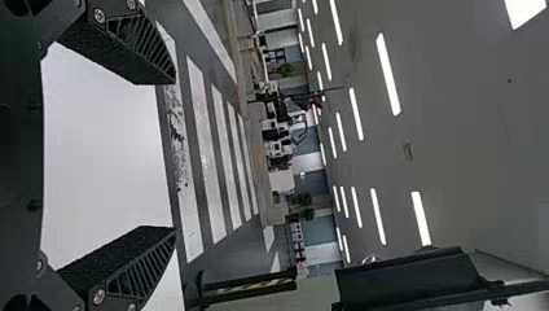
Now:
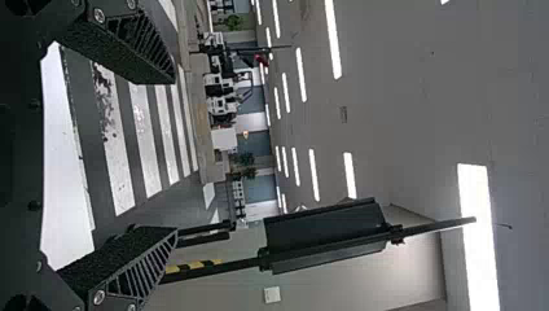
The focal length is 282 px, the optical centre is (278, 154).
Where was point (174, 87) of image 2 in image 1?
[235, 135]
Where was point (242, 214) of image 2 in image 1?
[302, 257]
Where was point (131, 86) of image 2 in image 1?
[199, 137]
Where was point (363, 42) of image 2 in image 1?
[422, 76]
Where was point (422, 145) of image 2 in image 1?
[510, 182]
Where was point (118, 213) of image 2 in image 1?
[189, 259]
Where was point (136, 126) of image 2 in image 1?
[204, 174]
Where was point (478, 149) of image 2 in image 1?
out of view
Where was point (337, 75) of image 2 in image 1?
[396, 112]
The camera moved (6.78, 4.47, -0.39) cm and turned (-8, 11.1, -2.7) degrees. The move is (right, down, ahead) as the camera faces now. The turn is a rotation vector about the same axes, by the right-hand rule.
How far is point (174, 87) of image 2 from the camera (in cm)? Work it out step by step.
In image 1: (235, 135)
Lens distortion: small
With the camera's turn undone = (235, 135) rotated by (8, -11.1, 2.7) degrees = (177, 89)
Parallax in x = 177 - 174 = 3 px, too small to triangulate
Depth by eye: about 501.7 cm
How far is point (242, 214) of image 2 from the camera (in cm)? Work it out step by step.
In image 1: (302, 257)
Lens distortion: small
With the camera's turn undone = (302, 257) rotated by (8, -11.1, 2.7) degrees = (243, 214)
Parallax in x = 243 - 242 = 1 px, too small to triangulate
Depth by eye: about 1403.4 cm
